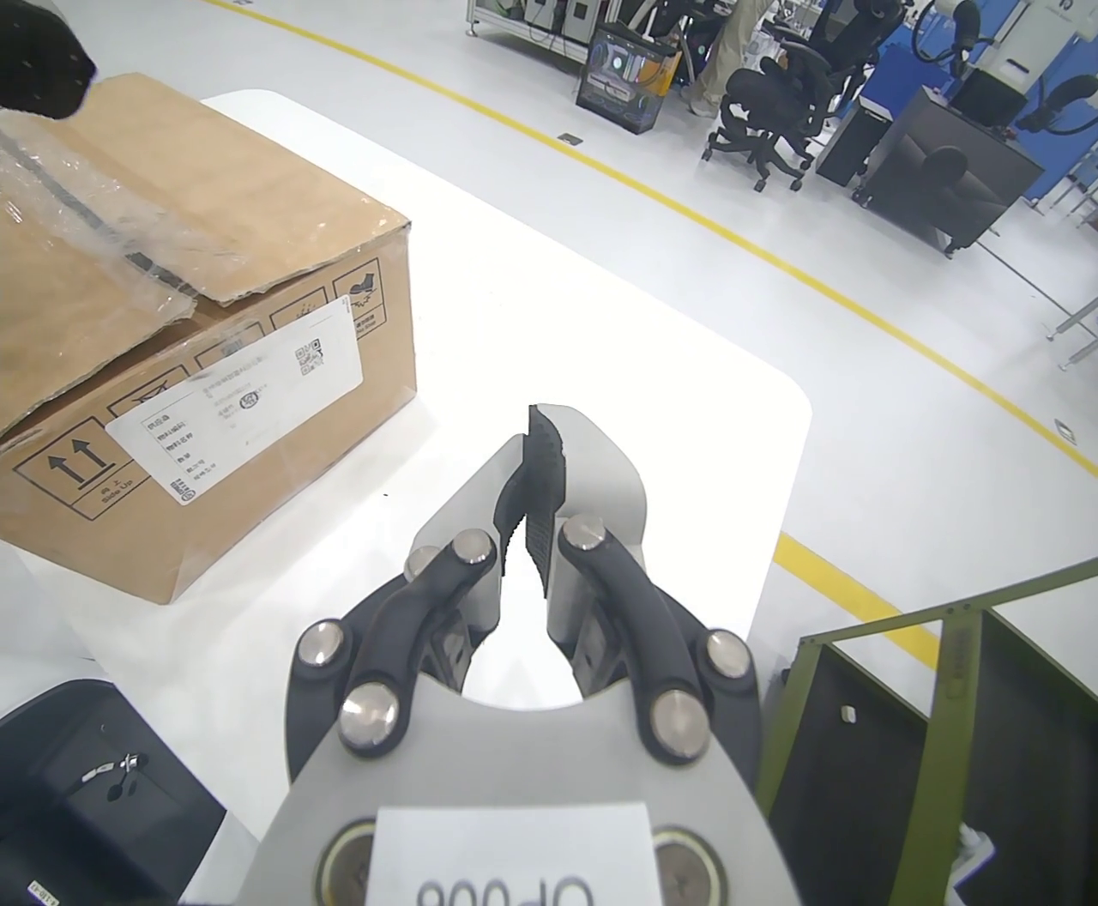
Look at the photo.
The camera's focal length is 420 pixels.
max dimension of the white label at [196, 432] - 126 mm
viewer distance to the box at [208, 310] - 182 mm
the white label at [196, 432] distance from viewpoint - 202 mm
